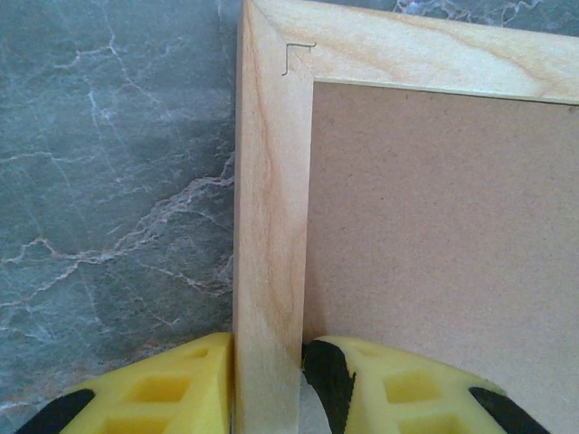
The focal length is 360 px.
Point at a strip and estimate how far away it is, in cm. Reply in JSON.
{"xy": [270, 226], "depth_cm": 7.7}
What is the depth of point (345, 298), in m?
0.09
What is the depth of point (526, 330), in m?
0.11
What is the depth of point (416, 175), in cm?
9.1
